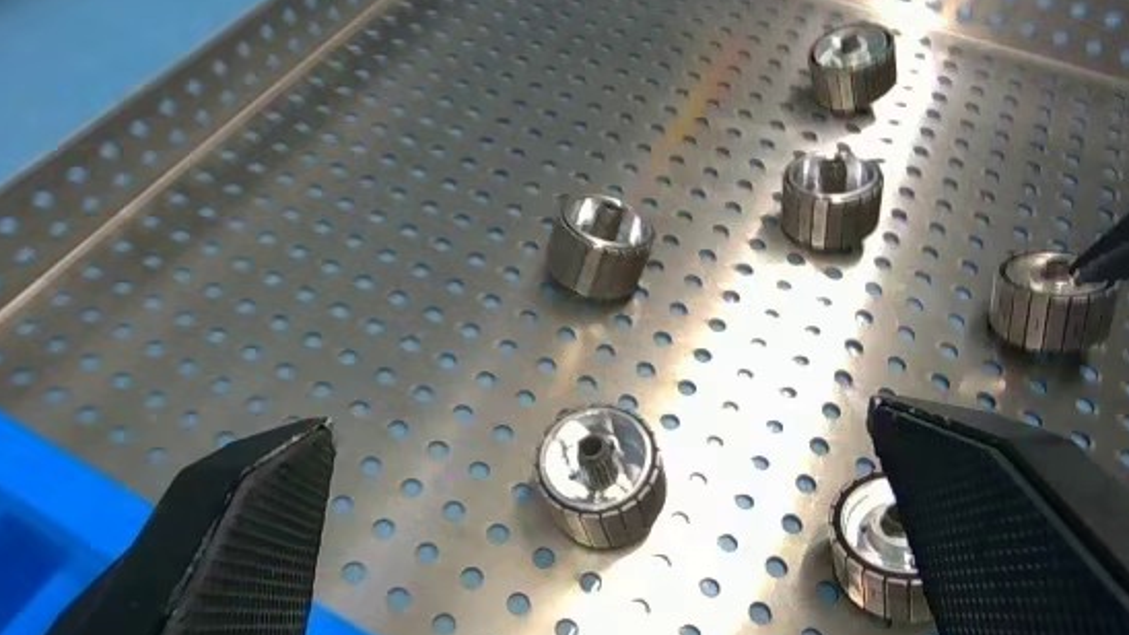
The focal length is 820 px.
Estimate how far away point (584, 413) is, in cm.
26.3
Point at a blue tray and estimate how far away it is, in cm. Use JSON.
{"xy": [13, 522], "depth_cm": 20.3}
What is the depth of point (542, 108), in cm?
38.8
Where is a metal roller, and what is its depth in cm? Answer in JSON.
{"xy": [1047, 310], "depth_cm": 28.6}
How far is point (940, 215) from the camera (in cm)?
35.3
